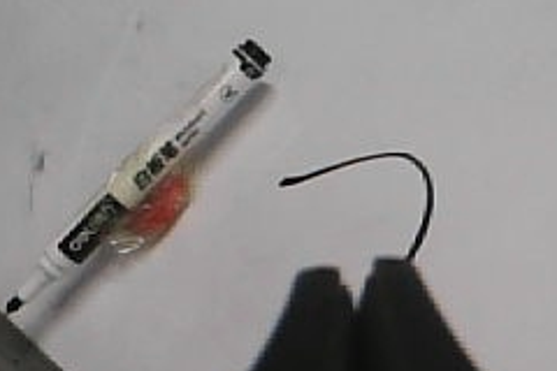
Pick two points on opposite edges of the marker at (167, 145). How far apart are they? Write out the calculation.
Real size ≈ 13.7 cm
Edges: (8, 309), (261, 50)
Size in pixels = √((261 − 8)² + (309 − 50)²) = 362 px
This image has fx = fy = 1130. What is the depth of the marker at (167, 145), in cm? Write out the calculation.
Depth = focal length × real size ÷ size in pixels = 1130 × 13.7 ÷ 362 = 42.8 cm
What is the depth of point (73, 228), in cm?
43.8
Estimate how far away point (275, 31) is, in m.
0.467
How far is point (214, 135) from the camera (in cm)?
45.4
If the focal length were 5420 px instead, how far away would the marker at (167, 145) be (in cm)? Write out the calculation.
Depth = focal length × real size ÷ size in pixels = 5420 × 13.7 ÷ 362 = 205.1 cm
